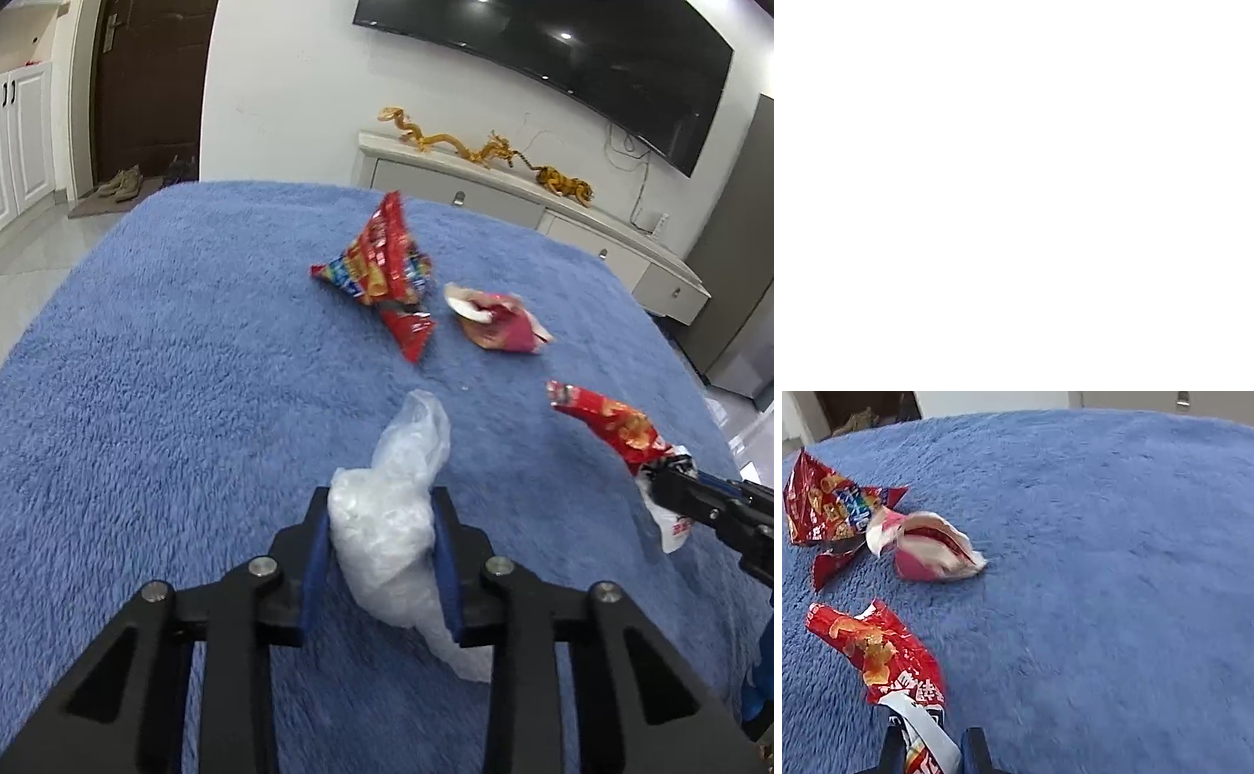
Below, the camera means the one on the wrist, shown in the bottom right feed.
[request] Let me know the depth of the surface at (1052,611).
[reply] The surface at (1052,611) sits about 18.7 centimeters away.
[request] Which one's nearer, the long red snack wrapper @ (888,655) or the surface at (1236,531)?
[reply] It looks like the long red snack wrapper @ (888,655) is nearer.
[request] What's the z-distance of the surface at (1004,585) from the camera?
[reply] The camera is 20.4 centimeters from the surface at (1004,585).
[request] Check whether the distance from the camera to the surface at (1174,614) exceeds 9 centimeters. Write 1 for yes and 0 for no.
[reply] 1
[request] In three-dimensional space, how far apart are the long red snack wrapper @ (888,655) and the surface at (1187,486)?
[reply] Somewhere around 22.5 centimeters.
